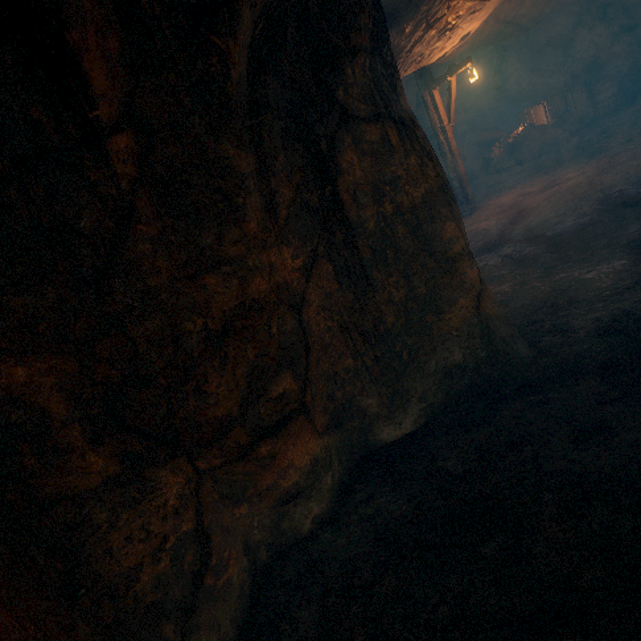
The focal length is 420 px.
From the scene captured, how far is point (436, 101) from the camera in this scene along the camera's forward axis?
45.7 ft

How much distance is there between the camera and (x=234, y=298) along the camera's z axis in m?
3.24

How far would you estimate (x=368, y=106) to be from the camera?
4.60 m

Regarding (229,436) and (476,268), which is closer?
(229,436)

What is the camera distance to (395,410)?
4972 mm

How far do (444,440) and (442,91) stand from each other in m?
21.0

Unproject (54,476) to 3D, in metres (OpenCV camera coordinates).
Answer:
(-1.67, 0.98, 2.45)

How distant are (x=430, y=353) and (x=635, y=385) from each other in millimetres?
1937

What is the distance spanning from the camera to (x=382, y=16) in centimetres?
545

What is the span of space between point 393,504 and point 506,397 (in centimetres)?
183

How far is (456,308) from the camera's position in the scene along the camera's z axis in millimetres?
5304

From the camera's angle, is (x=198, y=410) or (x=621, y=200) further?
(x=621, y=200)

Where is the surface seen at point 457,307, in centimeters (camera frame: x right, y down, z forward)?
(164, -13, 532)

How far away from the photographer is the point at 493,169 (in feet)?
69.6

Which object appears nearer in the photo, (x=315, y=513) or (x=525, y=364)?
(x=315, y=513)

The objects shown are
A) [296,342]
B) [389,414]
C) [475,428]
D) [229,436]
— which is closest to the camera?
[229,436]

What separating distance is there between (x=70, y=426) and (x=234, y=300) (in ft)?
4.69

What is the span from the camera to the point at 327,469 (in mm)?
4267

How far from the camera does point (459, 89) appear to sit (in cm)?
2216

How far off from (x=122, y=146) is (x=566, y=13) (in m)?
25.8

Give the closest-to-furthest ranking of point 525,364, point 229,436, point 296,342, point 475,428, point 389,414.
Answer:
point 229,436 → point 296,342 → point 475,428 → point 389,414 → point 525,364

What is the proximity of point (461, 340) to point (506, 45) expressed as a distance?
22161 millimetres

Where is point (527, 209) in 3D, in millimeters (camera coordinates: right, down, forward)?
(5417, -2860, 12018)
